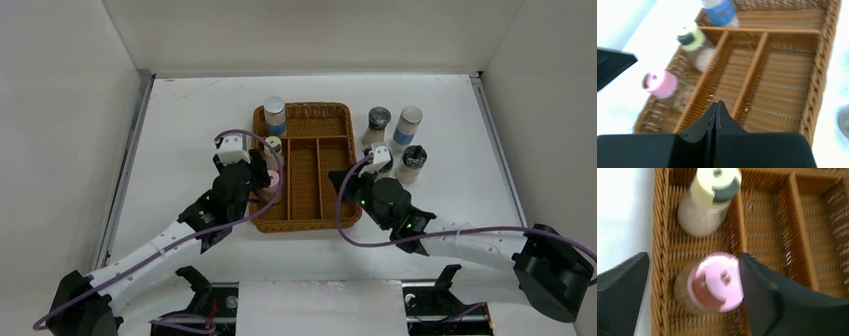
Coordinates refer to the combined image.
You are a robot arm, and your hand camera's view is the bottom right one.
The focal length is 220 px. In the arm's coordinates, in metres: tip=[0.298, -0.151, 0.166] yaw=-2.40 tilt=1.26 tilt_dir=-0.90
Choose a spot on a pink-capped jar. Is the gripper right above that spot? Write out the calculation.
Pink-capped jar: at (715, 283)
Where the gripper would land: (674, 283)
Offset right in the picture ≈ 0.026 m
Offset up in the picture ≈ -0.012 m
Picture right, in the arm's axes = (cos(yaw), sin(yaw)) = (cos(-2.40), sin(-2.40)) = (-0.737, -0.675)
Picture up, in the arm's axes = (-sin(yaw), cos(yaw)) = (0.675, -0.737)
Move = offset right × picture right + offset up × picture up = 0.026 × (-0.737, -0.675) + (-0.012) × (0.675, -0.737) = (-0.027, -0.009) m
Target = tip + move = (0.298, -0.151) + (-0.027, -0.009) = (0.271, -0.160) m
Length of the move = √((-0.027)² + (-0.009)²) = 0.028 m
Lined up (within 0.02 m)? 0.028 ≥ 0.02, so no
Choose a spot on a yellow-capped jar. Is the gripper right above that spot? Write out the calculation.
Yellow-capped jar: at (715, 185)
Where the gripper would land: (674, 283)
Offset right in the picture ≈ 0.028 m
Offset up in the picture ≈ 0.084 m
Picture right, in the arm's axes = (cos(yaw), sin(yaw)) = (cos(-2.40), sin(-2.40)) = (-0.737, -0.675)
Picture up, in the arm's axes = (-sin(yaw), cos(yaw)) = (0.675, -0.737)
Move = offset right × picture right + offset up × picture up = 0.028 × (-0.737, -0.675) + 0.084 × (0.675, -0.737) = (0.036, -0.081) m
Target = tip + move = (0.298, -0.151) + (0.036, -0.081) = (0.334, -0.232) m
Length of the move = √(0.036² + (-0.081)²) = 0.089 m
Lined up (within 0.02 m)? 0.089 ≥ 0.02, so no
